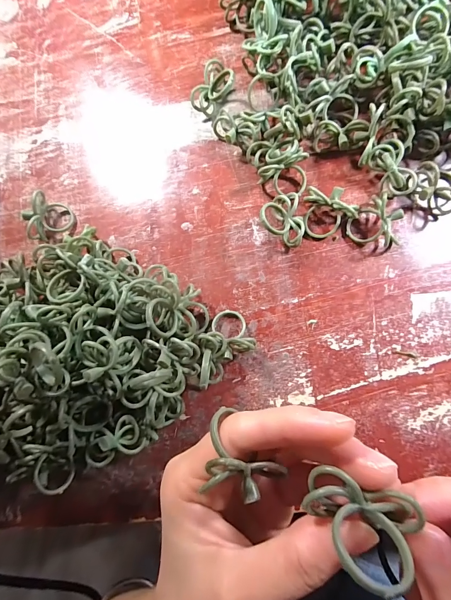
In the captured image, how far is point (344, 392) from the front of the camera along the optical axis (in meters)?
0.191

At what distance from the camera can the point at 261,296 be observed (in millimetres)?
204

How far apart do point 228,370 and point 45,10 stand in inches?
12.90

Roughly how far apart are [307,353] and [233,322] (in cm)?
5.2

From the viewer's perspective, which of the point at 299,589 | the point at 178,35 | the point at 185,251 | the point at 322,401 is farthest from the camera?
the point at 178,35

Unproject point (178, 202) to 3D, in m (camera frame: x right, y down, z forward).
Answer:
(-0.034, -0.070, 0.218)

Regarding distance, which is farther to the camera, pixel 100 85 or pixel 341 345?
pixel 100 85

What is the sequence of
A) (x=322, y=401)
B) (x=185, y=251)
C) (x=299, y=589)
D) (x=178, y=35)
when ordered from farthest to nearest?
(x=178, y=35), (x=185, y=251), (x=322, y=401), (x=299, y=589)

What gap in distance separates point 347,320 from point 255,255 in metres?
0.074

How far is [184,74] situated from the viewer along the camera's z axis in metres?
0.232

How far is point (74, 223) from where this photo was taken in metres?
0.224

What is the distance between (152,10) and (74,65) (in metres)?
0.076

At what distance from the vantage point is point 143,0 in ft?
0.801

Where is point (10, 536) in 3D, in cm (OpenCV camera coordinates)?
(-65.5, 72.0, 92.4)

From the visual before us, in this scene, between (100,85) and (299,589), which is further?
(100,85)

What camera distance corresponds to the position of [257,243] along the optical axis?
0.210 meters

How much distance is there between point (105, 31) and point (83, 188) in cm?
13.3

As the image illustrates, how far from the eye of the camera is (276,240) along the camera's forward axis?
209 mm

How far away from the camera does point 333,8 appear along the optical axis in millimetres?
213

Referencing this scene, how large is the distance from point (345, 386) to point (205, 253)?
12.6 cm

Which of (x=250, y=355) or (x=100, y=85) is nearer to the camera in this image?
(x=250, y=355)

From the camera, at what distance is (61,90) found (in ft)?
0.789

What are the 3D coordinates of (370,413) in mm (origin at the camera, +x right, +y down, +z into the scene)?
(90, 70, 189)
